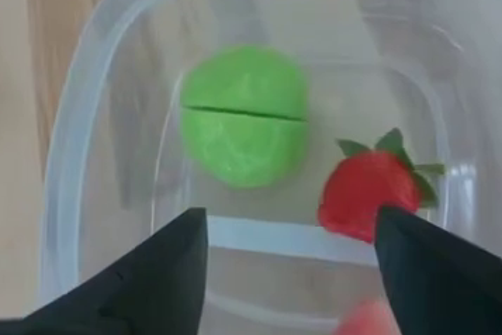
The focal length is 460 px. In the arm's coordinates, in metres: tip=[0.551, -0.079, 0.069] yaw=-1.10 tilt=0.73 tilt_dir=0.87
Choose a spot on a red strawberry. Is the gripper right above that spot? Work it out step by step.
Red strawberry: pixel (374, 193)
Going straight down, the gripper lands at: (339, 245)
Offset right in the picture ≈ 0.016 m
Offset up in the picture ≈ 0.014 m
Picture right, in the arm's axes = (cos(yaw), sin(yaw)) = (cos(-1.10), sin(-1.10)) = (0.454, -0.891)
Picture up, in the arm's axes = (-sin(yaw), cos(yaw)) = (0.891, 0.454)
Move = offset right · picture right + offset up · picture up = 0.016 · (0.454, -0.891) + 0.014 · (0.891, 0.454) = (0.020, -0.008) m
Goal = tip + move = (0.551, -0.079) + (0.020, -0.008) = (0.571, -0.087) m
Length of the move = √(0.020² + (-0.008)²) = 0.022 m
Lined up (within 0.02 m)? 0.022 ≥ 0.02, so no
